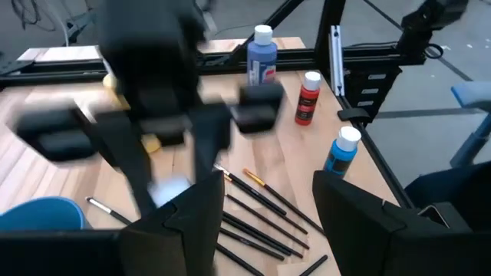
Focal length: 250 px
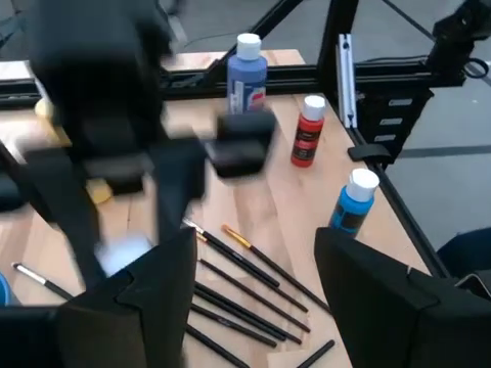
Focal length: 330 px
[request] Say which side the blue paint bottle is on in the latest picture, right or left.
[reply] Right
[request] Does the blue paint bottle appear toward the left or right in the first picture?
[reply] Right
